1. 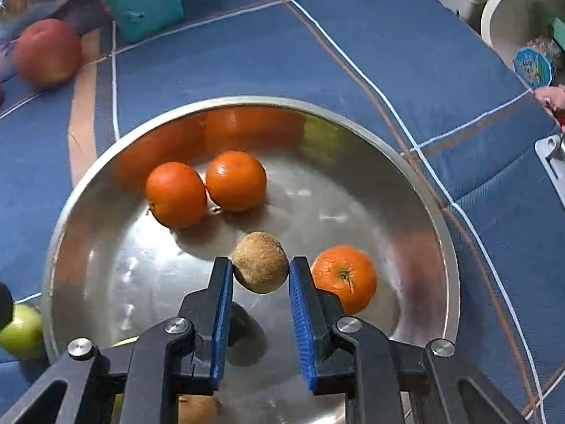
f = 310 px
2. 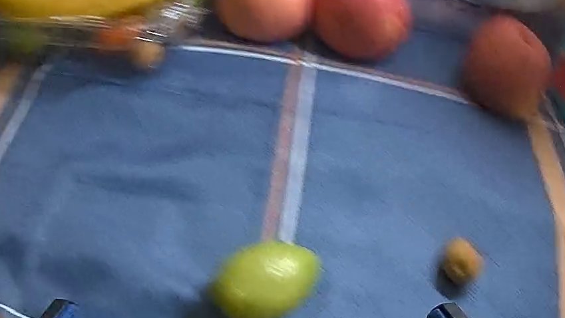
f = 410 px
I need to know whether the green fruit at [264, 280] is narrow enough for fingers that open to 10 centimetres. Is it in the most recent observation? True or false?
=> True.
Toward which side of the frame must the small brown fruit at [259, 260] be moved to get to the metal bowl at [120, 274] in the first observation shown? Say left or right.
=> left
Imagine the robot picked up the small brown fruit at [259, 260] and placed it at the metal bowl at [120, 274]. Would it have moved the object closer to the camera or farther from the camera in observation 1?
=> farther
